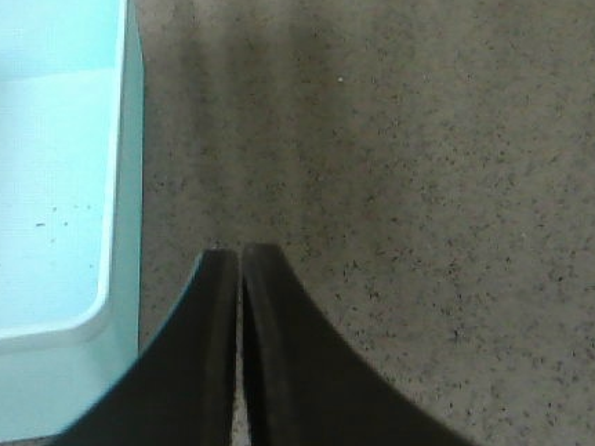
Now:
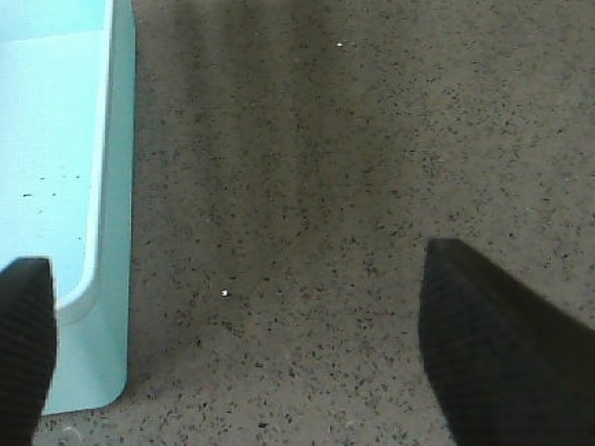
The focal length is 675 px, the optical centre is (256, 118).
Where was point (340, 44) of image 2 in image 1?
[340, 79]
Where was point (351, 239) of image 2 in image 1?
[353, 265]
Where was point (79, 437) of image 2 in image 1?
out of view
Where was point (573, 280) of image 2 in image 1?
[568, 303]
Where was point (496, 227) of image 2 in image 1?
[493, 252]
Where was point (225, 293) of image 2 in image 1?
hidden
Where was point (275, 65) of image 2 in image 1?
[278, 99]
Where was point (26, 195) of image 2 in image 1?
[40, 225]
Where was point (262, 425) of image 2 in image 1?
hidden
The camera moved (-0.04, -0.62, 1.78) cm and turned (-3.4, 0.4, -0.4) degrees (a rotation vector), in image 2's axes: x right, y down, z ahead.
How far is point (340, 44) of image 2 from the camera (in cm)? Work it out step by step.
In image 1: (340, 79)
Lens distortion: small
Corrected for the turn = (340, 79) rotated by (3.4, -0.4, 0.4) degrees = (336, 39)
Parallax in y = 39 - 44 = -5 px, too small to triangulate
Depth by eye ≈ 49.6 cm
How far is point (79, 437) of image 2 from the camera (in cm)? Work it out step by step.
In image 1: out of view, so can't triangulate
Depth by eye ≈ 31.0 cm
